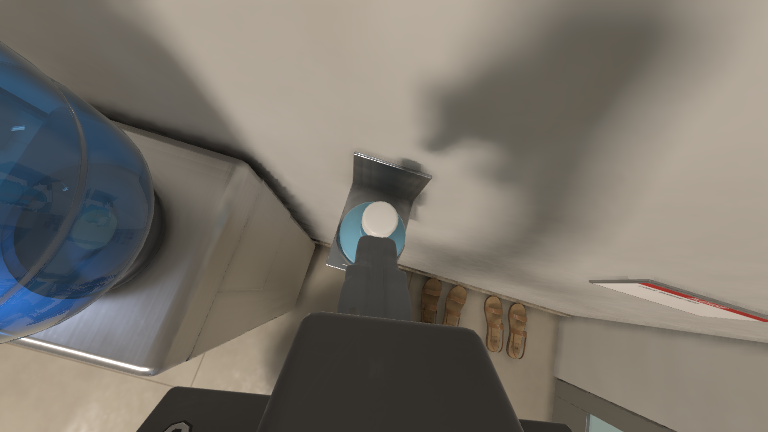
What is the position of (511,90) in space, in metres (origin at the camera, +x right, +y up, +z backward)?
(0.086, 0.085, -0.190)

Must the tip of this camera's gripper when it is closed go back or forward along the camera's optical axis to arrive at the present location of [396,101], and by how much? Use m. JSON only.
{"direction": "forward", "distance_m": 0.065}

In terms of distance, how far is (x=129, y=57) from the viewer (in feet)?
0.920

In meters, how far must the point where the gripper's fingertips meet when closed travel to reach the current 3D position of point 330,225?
0.714

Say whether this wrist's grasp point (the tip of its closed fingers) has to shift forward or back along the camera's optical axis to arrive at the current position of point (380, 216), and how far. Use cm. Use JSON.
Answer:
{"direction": "forward", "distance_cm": 7.7}

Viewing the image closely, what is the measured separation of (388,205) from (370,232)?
2.9 cm

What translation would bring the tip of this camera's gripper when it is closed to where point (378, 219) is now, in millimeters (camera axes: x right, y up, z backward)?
(0, 17, -76)

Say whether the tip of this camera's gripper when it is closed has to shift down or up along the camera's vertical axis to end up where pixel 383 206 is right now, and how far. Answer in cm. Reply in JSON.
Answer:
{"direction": "up", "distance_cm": 2.8}

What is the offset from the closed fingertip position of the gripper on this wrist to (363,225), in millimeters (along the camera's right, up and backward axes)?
(-13, 12, -78)

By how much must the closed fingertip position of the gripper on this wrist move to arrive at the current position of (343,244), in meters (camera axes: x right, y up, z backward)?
(-0.040, -0.011, -0.142)

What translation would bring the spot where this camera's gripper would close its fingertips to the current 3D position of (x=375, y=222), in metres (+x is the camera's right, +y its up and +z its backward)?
(-0.003, 0.014, -0.075)

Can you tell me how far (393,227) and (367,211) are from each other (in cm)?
2.6

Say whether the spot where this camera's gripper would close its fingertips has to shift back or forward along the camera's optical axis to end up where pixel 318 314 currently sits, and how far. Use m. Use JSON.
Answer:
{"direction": "back", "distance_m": 0.120}

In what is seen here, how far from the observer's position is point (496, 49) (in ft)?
0.540

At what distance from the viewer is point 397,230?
1.019 ft

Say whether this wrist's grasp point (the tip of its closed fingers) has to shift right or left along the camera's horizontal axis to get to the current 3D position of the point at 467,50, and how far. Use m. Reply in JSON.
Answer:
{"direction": "right", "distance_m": 0.055}

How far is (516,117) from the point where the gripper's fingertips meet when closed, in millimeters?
148

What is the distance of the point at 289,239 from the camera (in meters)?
0.833

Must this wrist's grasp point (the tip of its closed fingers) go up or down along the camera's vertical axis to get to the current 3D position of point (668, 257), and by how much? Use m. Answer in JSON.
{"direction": "down", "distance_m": 0.037}

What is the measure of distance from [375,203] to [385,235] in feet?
0.096
